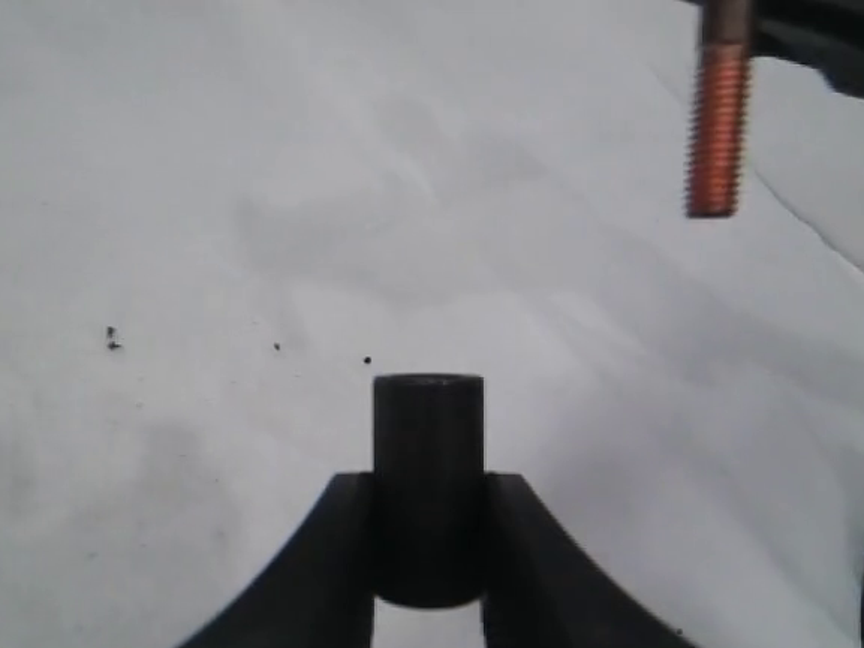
### To pick up the short black sleeve at x=430, y=485, how wide is it across? In m, please.
0.017 meters

### Whats the length of the short black sleeve at x=430, y=485
In m, please.
0.033 meters

### How much distance separates the camera from the short black sleeve at x=430, y=485? In m, please.
0.106 meters

